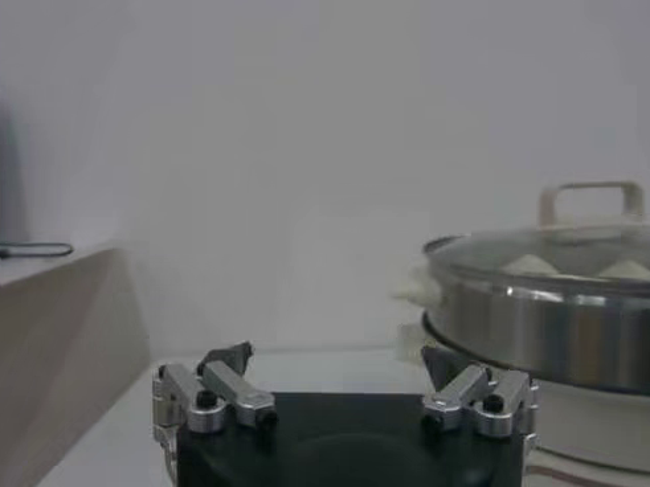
<question>Taking pixel 561,350 as the reference, how far behind it is pixel 630,142 in depth? Measure in m.</question>
<answer>0.419</answer>
<question>Taking pixel 409,293 as the reference, how far behind it is pixel 412,383 in depth? Measure in m.</question>
<answer>0.244</answer>
<question>how far is it pixel 400,221 to pixel 309,274
Measure in m.</question>
<answer>0.184</answer>
<question>Would pixel 89,98 be more than 0.3 m from the camera in this shot? Reply YES or NO.</question>
<answer>YES</answer>
<question>camera to pixel 400,221 distance pls
Measure in m.</question>
<answer>0.760</answer>
<question>Kindly provide the distance between pixel 89,98 and pixel 561,350. Measure in m.</question>
<answer>0.793</answer>
<question>Estimate the true distance between pixel 630,142 and pixel 412,383. Measure in m.</question>
<answer>0.526</answer>
<question>Estimate how far from the lens pixel 309,274 is. Measure in m.</question>
<answer>0.773</answer>
